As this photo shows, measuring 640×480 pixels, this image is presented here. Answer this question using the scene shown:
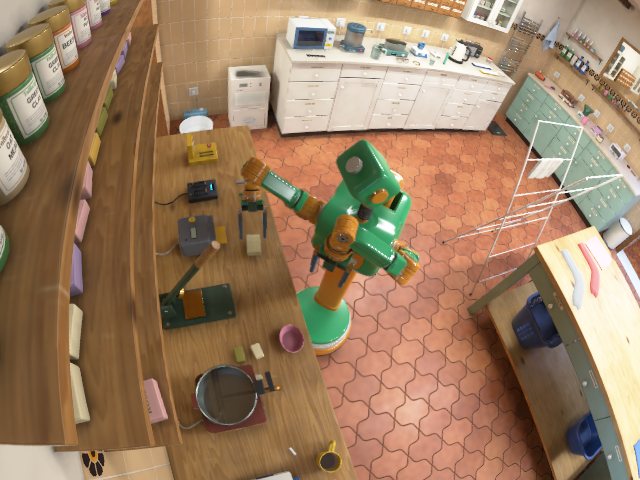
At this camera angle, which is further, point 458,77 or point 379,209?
point 458,77

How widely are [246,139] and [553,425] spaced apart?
264.6cm

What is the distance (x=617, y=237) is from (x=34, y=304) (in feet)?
15.26

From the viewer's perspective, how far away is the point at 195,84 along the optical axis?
262.5cm

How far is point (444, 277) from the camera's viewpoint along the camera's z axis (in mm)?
2374

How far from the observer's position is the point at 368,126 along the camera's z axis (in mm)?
3026

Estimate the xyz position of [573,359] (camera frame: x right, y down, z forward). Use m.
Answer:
(1.390, 0.655, 1.372)

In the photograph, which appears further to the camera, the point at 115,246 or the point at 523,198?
the point at 523,198

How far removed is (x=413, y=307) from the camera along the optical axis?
219.2cm

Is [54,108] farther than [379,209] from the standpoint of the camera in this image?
No

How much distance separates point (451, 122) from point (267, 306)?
308.1 centimetres

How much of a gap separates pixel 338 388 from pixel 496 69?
11.707 feet

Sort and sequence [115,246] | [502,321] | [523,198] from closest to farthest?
[115,246] < [502,321] < [523,198]

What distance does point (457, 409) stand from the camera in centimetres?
182.3

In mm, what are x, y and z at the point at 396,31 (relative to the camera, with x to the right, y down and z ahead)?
(740, -2017, 2728)

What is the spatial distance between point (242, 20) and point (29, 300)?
2.78 m

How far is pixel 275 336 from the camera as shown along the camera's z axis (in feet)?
3.59

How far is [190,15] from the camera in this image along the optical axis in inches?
81.35

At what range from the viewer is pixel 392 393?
183.9 cm

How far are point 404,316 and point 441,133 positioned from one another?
2305mm

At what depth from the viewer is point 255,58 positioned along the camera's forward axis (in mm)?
2610

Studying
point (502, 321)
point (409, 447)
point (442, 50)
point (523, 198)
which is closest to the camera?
point (409, 447)

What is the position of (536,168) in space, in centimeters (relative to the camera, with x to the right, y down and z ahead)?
(135.2, -44.7, 174.4)
